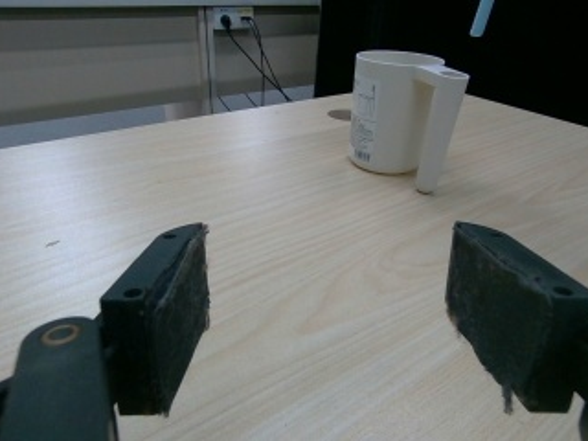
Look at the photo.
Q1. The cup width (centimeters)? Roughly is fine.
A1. Around 9 cm, I'd say.

